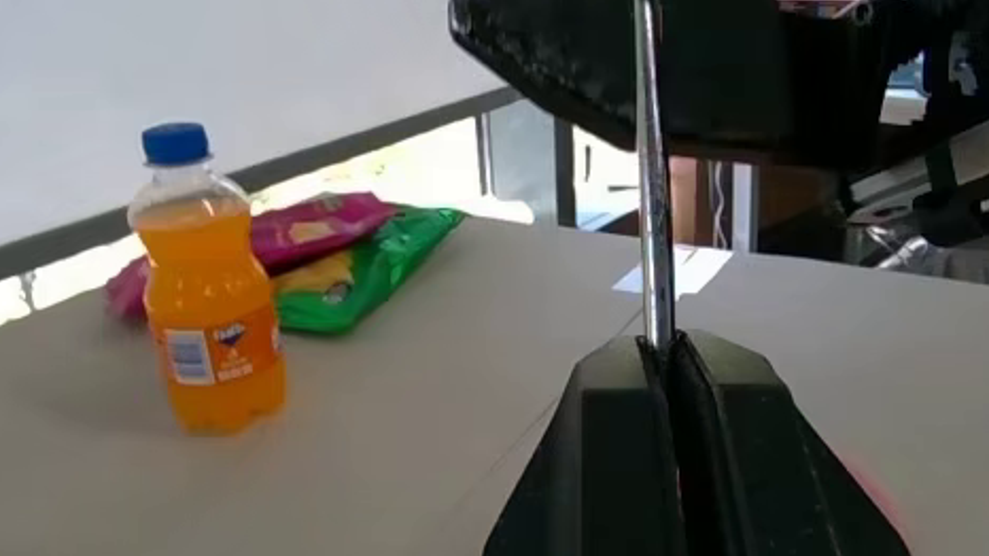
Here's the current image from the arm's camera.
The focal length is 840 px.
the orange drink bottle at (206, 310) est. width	0.057 m
